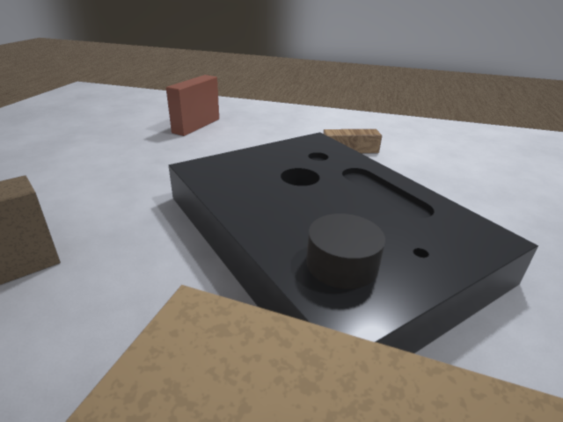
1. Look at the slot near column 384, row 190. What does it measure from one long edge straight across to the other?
~2.4 centimeters.
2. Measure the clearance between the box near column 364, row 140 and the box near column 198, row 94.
~14.0 centimeters.
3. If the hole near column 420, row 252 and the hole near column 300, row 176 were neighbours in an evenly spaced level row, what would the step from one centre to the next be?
~10.6 centimeters.
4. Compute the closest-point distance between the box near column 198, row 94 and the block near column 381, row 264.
~12.0 centimeters.
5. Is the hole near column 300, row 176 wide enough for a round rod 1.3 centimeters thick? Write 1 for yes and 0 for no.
1
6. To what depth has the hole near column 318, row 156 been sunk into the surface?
~0.5 centimeters.
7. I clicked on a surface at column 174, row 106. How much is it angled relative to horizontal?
~90 deg.
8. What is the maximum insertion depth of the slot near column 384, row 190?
~0.5 centimeters.
